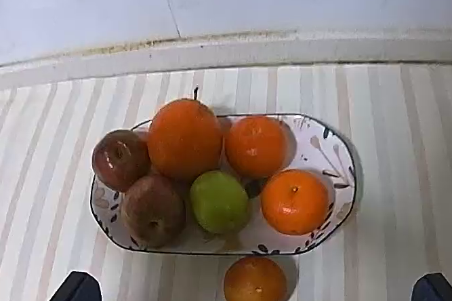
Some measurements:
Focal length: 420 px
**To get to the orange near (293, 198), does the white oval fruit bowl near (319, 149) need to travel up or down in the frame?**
Down

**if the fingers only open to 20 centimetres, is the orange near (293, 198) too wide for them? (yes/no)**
No

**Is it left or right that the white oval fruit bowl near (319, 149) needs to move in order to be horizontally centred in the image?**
Left

